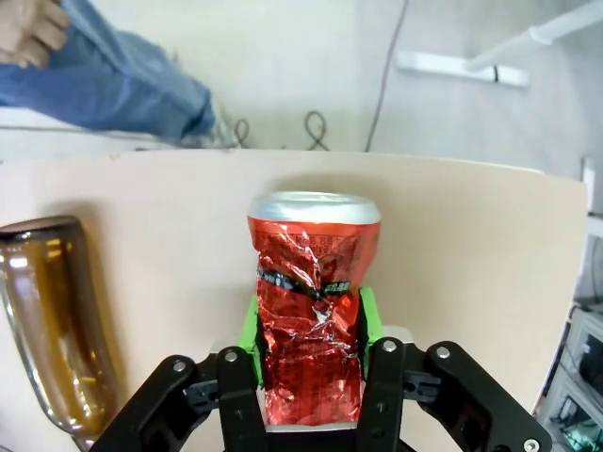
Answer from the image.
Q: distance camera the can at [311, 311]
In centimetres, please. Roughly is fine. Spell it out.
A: twelve centimetres
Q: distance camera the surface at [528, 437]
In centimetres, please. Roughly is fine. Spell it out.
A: six centimetres
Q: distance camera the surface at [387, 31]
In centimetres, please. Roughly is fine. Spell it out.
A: ninety centimetres
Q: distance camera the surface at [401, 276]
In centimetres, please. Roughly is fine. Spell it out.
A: fifteen centimetres
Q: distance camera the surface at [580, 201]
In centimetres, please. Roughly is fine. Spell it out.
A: fifteen centimetres
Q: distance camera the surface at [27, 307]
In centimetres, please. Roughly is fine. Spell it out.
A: twelve centimetres
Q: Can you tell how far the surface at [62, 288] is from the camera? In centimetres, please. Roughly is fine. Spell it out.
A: thirteen centimetres
